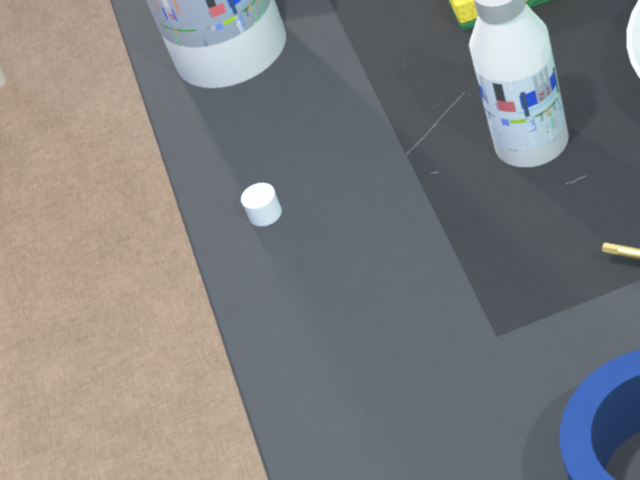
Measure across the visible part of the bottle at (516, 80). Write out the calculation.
True size: about 4.7 cm
Endpoints: (480, 88), (555, 73)
Size in the image = sqrt((555 - 480)^2 + (88 - 73)^2) = 76 px
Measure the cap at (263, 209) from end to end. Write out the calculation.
True size: about 2.8 cm
Endpoints: (253, 185), (269, 224)
Size in the image = sqrt((269 - 253)^2 + (224 - 185)^2) = 42 px
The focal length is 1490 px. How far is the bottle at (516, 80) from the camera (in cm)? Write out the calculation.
Depth = focal length * true size / size in the image = 1490 * 4.7 / 76 = 92.1 cm
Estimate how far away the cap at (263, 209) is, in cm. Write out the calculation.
Depth = focal length * true size / size in the image = 1490 * 2.8 / 42 = 99.3 cm
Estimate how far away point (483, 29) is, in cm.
90.3
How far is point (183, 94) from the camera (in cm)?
111.2
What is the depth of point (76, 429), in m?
1.73
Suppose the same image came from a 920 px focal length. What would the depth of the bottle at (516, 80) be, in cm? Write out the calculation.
Depth = focal length * true size / size in the image = 920 * 4.7 / 76 = 56.9 cm
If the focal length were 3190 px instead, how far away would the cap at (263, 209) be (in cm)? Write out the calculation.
Depth = focal length * true size / size in the image = 3190 * 2.8 / 42 = 212.7 cm
